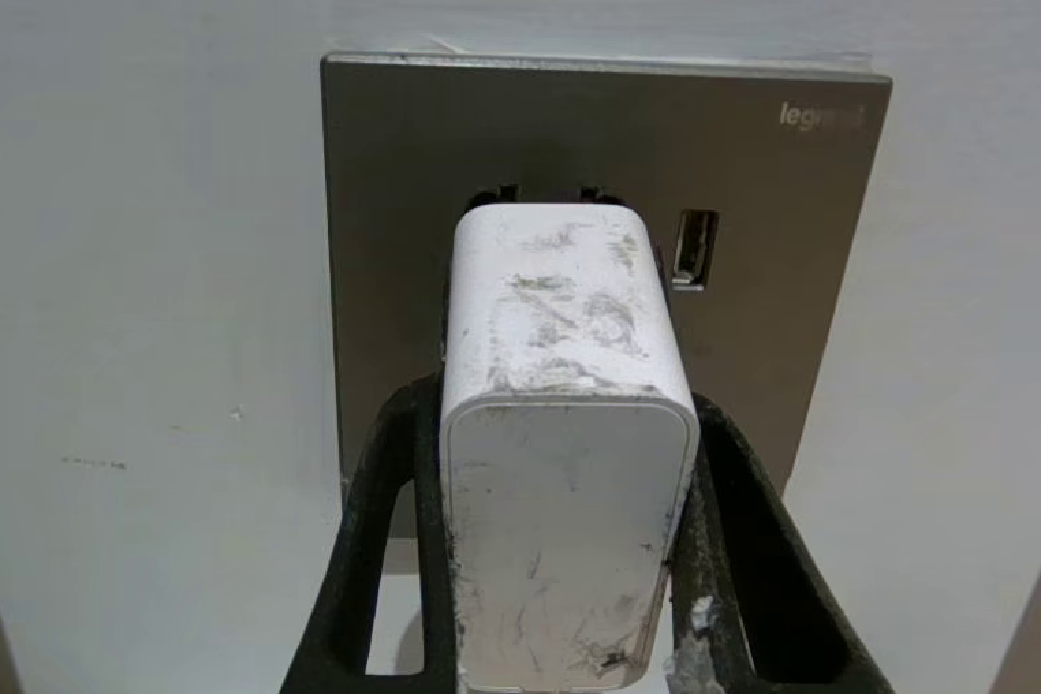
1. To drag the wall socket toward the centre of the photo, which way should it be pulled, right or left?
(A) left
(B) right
(A)
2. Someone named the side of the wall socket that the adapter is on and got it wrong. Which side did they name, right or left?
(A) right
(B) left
(A)
